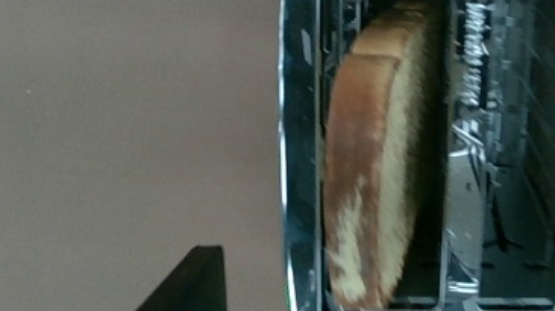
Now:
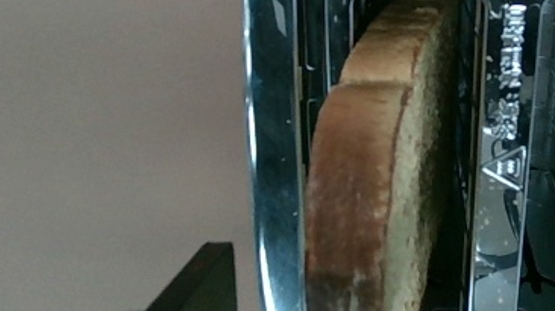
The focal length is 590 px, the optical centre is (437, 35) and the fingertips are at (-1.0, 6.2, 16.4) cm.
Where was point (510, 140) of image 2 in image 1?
[473, 104]
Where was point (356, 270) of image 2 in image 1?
[360, 175]
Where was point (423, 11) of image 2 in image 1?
[411, 14]
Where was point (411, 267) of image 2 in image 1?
[401, 205]
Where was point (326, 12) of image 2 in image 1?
[340, 10]
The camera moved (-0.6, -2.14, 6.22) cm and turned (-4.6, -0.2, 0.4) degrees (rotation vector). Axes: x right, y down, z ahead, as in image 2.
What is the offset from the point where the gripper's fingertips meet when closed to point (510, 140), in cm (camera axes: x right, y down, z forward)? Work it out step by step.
In image 1: (473, 104)
Lens distortion: small
With the camera's turn undone = (473, 104) rotated by (4.6, 0.2, -0.4) degrees = (475, 56)
Disparity in y = 56 - 140 = -84 px
Pixels from centre = 56 - 35 = 21 px
Depth = (focal length * move down - pixels from centre * move ahead) / disparity = (590 * (-2.14) - 21 * 6.22) / (-84) = (-1262.6 - 130.62) / (-84) = -1393.22 / (-84) = 16.6 cm
Right of the camera = (x - centre x) * depth / focal length = (510 - 437) * 16.6 / 590 = 2.1 cm
Down from the camera = (y - centre y) * depth / focal length = (140 - 35) * 16.6 / 590 = 3.0 cm
From the fingertips = (right, down, depth) - fingertips = (2.1, 3.0, 16.6) - (-1.0, 6.2, 16.4) = (3.1, -3.2, 0.2) cm
Between the fingers? no
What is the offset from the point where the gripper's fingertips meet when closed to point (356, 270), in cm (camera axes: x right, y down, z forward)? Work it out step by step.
In image 1: (360, 175)
Lens distortion: small
With the camera's turn undone = (360, 175) rotated by (4.6, 0.2, -0.4) degrees = (364, 126)
Disparity in y = 126 - 270 = -144 px
Pixels from centre = 126 - 35 = 91 px
Depth = (focal length * move down - pixels from centre * move ahead) / disparity = (590 * (-2.14) - 91 * 6.22) / (-144) = (-1262.6 - 566.02) / (-144) = -1828.62 / (-144) = 12.7 cm
Right of the camera = (x - centre x) * depth / focal length = (356 - 437) * 12.7 / 590 = -1.7 cm
Down from the camera = (y - centre y) * depth / focal length = (270 - 35) * 12.7 / 590 = 5.1 cm
From the fingertips = (right, down, depth) - fingertips = (-1.7, 5.1, 12.7) - (-1.0, 6.2, 16.4) = (-0.7, -1.1, -3.7) cm
Between the fingers? maybe
